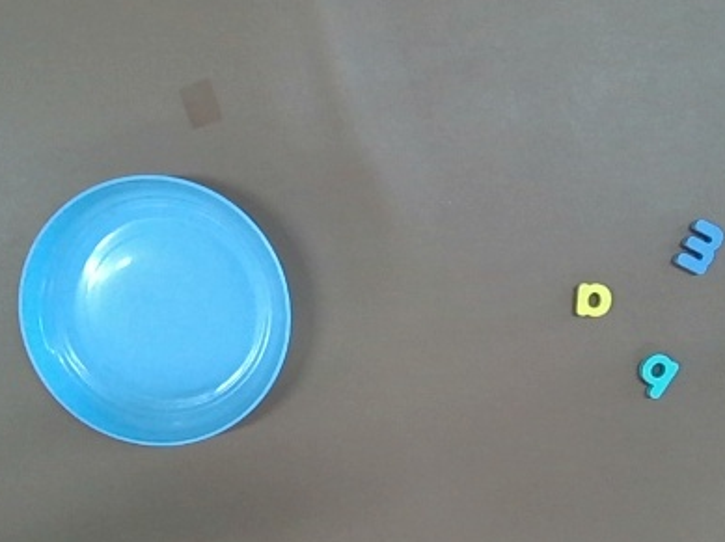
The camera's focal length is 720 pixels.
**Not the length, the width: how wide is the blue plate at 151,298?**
19.7 centimeters

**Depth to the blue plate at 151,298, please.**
54.0 centimeters

